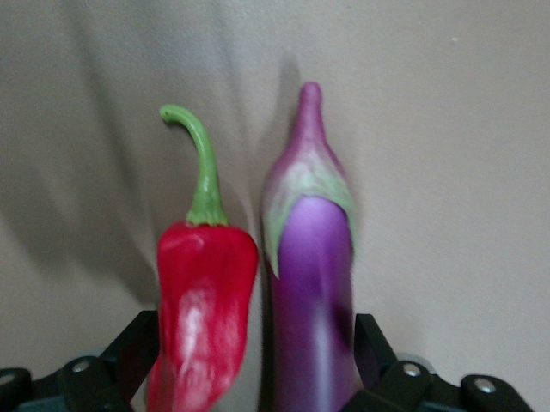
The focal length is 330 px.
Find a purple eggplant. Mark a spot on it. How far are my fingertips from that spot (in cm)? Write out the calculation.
Where the fingertips would meet: pixel (256, 335), depth ≈ 16.4 cm
Purple eggplant: pixel (308, 203), depth ≈ 13.1 cm
Ahead = object depth − fingertip depth = 13.1 − 16.4 = -3.3 cm
Right of the fingertips ≈ 2.2 cm
Down from the fingertips ≈ -6.5 cm
Distance = √(ahead² + right² + down²) = √((-3.3)² + 2.2² + (-6.5)²) = 7.6 cm
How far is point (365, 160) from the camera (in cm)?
15.3
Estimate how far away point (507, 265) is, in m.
0.180
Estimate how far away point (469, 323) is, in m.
0.188
